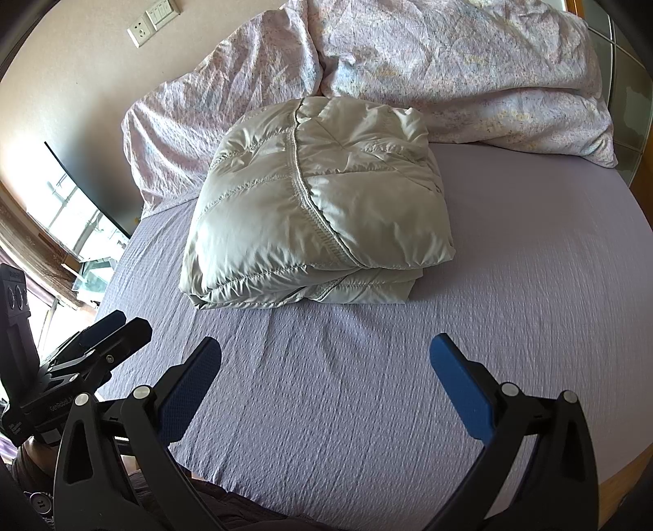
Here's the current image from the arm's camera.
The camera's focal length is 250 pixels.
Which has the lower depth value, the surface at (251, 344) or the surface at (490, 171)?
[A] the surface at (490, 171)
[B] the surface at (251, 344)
[B] the surface at (251, 344)
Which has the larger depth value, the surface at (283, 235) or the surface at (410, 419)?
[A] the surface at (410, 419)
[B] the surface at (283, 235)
[B] the surface at (283, 235)
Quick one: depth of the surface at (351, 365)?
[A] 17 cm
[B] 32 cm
[A] 17 cm
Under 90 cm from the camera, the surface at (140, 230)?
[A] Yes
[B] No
[A] Yes
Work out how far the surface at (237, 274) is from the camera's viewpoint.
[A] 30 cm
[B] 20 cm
[B] 20 cm
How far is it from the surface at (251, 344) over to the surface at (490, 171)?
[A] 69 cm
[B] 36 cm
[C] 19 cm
[B] 36 cm
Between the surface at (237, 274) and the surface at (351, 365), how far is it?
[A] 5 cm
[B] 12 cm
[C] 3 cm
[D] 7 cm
[B] 12 cm
